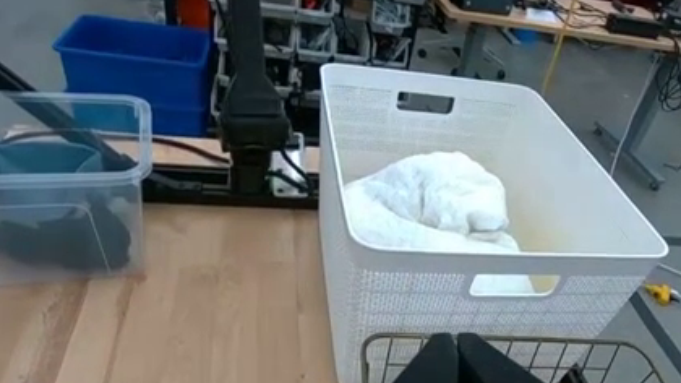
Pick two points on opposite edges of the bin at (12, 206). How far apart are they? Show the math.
Real size ≈ 22.4 cm
Edge pixels: (15, 94), (15, 283)
Size in the image = 283 - 94 = 189 px
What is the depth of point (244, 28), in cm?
67.1
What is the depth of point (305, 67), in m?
2.305
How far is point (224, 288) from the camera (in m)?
0.643
